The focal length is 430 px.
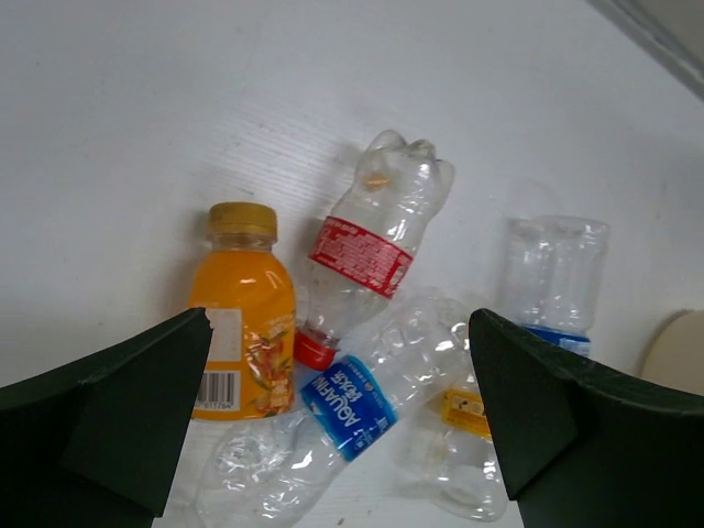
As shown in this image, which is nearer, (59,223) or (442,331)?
(59,223)

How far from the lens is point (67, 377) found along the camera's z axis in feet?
0.286

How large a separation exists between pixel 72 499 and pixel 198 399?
14.0 centimetres

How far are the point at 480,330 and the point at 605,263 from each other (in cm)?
37.1

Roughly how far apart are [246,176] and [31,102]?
0.115 m

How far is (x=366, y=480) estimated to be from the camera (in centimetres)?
33.0

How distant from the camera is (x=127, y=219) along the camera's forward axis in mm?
244

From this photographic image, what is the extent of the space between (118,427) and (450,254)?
0.951 feet

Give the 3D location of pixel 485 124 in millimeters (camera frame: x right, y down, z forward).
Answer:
(108, -120, 354)

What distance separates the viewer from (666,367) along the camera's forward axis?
1.486 ft

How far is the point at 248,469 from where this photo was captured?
287 mm

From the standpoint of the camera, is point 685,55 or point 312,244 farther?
point 685,55

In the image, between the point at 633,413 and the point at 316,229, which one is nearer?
the point at 633,413

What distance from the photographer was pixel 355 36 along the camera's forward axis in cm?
29.7

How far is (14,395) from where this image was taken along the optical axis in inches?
3.03

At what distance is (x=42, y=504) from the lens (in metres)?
0.072

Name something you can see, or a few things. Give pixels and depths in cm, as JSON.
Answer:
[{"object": "orange bottle", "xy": [242, 319], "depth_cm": 21.9}]

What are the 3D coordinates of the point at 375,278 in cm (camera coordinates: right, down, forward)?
(1.2, 0.5, 25.7)
